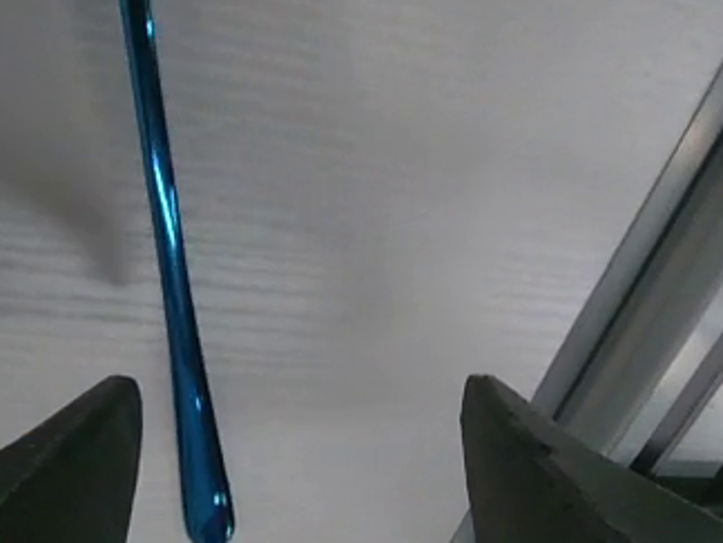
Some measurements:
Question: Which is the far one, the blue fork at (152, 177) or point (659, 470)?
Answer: Point (659, 470)

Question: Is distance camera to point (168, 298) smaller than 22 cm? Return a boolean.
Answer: True

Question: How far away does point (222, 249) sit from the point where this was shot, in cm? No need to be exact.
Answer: About 16 cm

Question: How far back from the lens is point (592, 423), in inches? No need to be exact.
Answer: About 9 in

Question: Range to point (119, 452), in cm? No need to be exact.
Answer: About 13 cm

